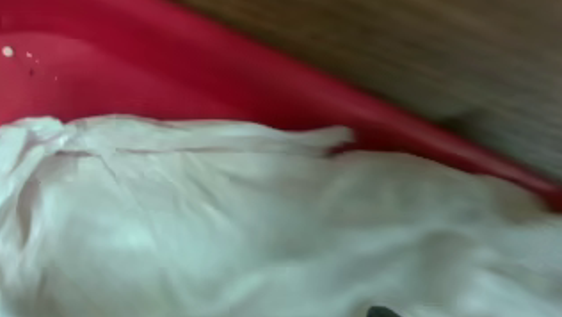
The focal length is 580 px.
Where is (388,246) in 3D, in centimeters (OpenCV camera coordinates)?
(2.2, 1.8, 12.8)

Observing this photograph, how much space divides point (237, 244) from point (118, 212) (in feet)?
0.083

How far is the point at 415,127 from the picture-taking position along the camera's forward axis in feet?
0.414

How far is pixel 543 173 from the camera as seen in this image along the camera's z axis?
151 mm

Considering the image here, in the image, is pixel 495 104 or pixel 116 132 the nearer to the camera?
pixel 116 132

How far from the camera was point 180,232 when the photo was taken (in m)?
0.116

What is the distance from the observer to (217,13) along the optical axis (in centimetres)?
11.8

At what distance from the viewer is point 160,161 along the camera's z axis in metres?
0.115

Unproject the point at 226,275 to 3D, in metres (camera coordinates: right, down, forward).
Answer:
(-0.012, 0.024, 0.120)

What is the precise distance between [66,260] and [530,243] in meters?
0.098

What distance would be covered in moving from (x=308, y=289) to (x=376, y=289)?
1.5 cm

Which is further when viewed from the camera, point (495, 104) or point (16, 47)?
point (495, 104)

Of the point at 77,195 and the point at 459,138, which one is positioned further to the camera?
the point at 459,138

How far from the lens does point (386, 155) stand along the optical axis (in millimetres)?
127

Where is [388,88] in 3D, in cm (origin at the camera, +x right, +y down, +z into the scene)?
(2.3, -1.6, 13.3)

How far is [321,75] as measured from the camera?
122mm

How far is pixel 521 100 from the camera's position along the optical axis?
14.3cm

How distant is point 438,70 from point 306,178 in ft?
0.130

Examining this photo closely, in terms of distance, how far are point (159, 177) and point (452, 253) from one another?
64mm

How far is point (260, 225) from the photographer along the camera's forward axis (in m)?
0.121

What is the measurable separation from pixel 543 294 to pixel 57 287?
0.341ft
